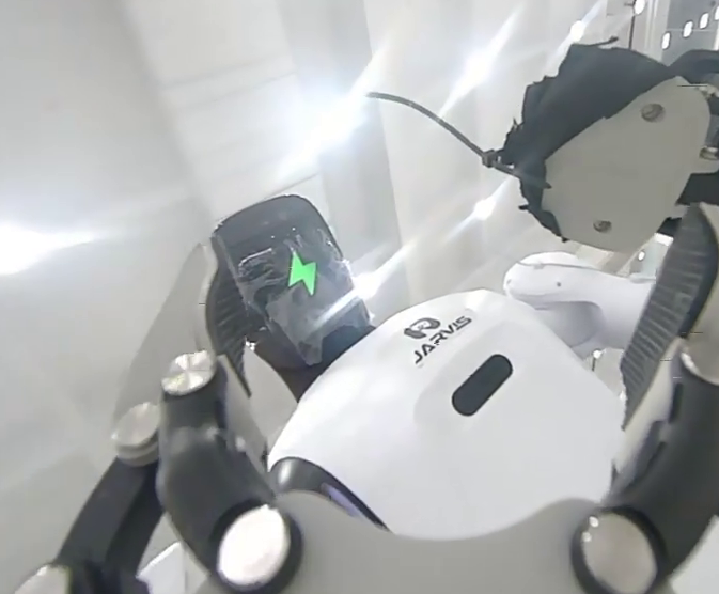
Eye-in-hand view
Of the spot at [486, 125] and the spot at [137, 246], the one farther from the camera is the spot at [486, 125].
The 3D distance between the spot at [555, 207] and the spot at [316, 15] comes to 10.2 ft.
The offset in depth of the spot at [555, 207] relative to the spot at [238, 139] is -7.4 ft.
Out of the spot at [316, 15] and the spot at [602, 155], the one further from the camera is the spot at [316, 15].
